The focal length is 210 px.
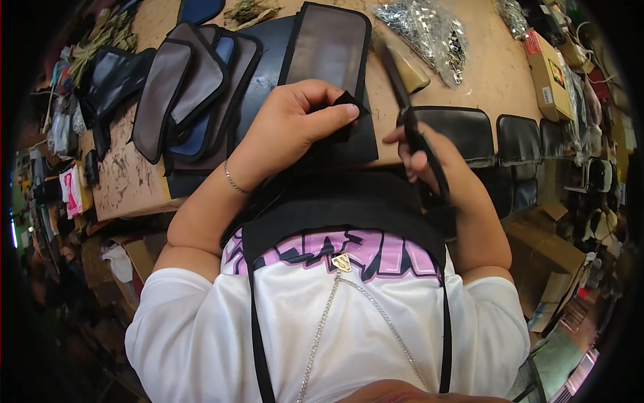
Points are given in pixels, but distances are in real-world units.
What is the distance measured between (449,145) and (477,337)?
0.210 meters

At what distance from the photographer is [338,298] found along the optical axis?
0.176m

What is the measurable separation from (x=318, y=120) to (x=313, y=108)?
0.032 metres

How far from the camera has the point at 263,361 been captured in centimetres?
11.8

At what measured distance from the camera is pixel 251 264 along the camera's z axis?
18.3cm

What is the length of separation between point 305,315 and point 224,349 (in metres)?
0.077

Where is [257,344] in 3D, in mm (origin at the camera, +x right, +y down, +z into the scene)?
(-56, 116, 127)

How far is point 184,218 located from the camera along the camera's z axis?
0.219 metres

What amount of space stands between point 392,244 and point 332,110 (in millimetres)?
139

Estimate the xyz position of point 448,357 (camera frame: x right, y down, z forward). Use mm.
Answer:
(110, 144, 120)

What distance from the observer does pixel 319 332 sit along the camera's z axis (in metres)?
0.150

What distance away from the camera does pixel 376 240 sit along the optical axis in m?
0.199

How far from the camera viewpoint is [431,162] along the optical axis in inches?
7.26

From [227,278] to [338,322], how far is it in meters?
0.106

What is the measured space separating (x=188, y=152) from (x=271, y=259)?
0.812ft

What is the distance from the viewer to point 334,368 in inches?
4.93

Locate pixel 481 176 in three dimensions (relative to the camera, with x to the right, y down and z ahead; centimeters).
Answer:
(55.0, -7.8, 58.4)

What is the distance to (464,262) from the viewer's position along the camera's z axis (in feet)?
0.889
